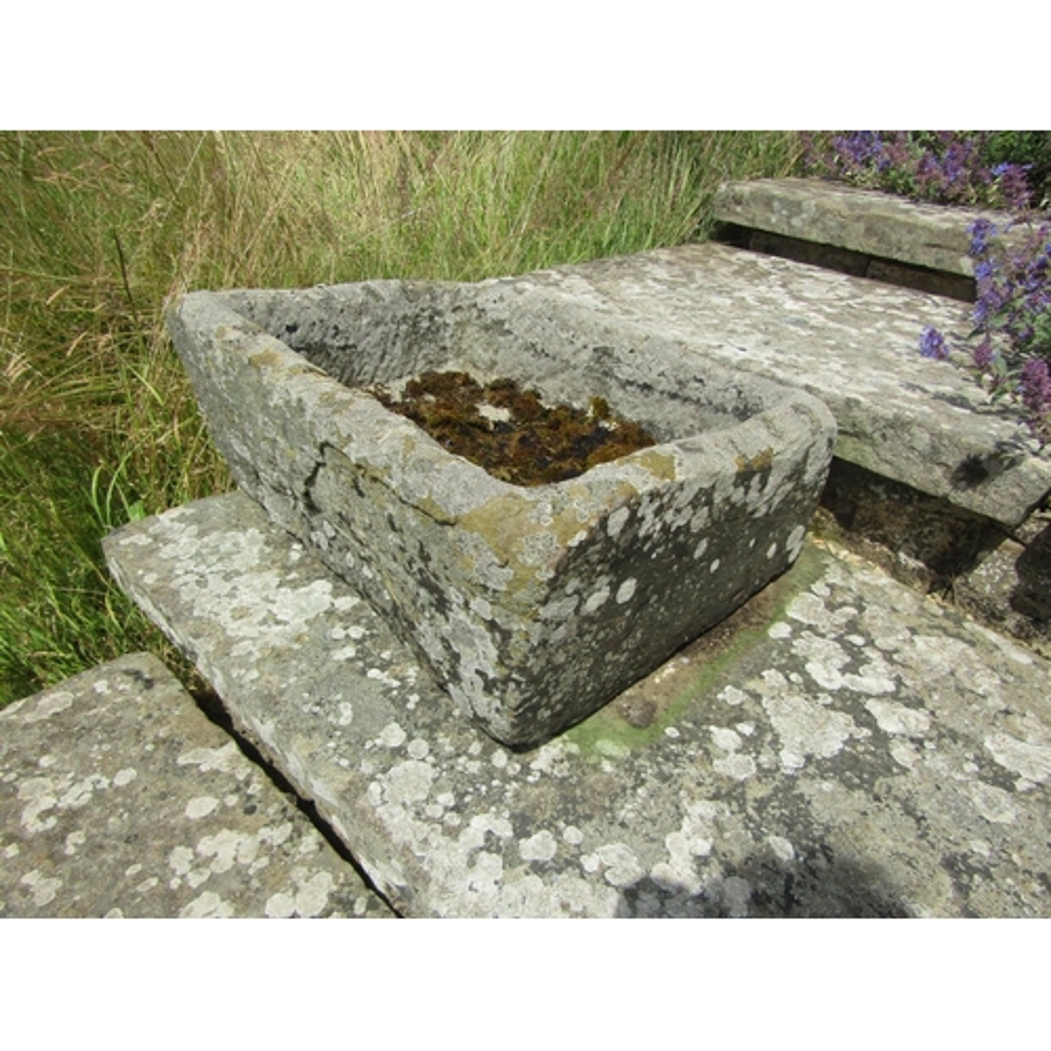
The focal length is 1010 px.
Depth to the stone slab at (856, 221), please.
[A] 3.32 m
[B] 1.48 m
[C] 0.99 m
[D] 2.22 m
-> [B] 1.48 m
